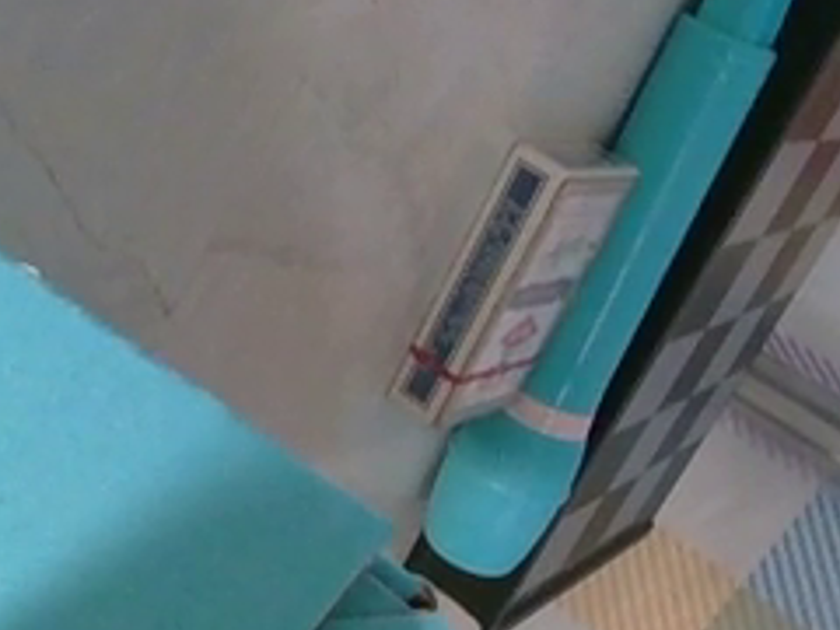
Operator: Going left to right through the image, is the small white packet @ (505, 281) the first of the small white packet @ (505, 281) and the slim teal tube you would count?
Robot: Yes
Operator: Suppose someone pokes the slim teal tube so it slides right in the picture; does it go away from the centre or toward the centre of the frame?
Robot: Away from the centre
